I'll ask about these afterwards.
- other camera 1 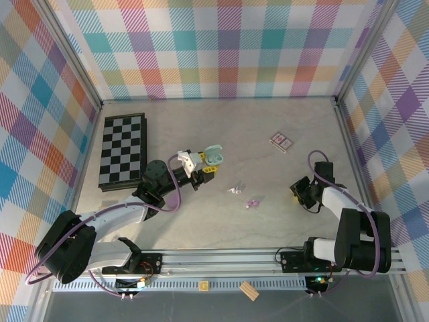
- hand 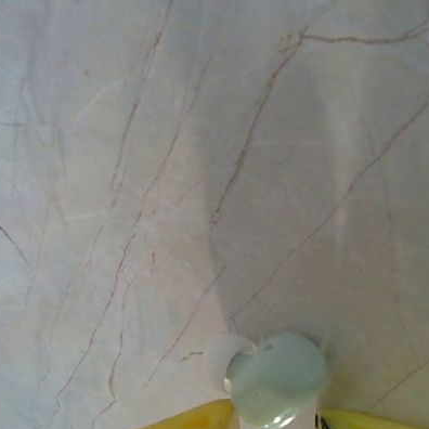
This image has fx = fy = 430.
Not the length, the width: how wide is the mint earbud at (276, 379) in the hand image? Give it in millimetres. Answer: 21 millimetres.
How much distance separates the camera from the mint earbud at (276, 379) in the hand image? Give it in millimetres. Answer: 83 millimetres.
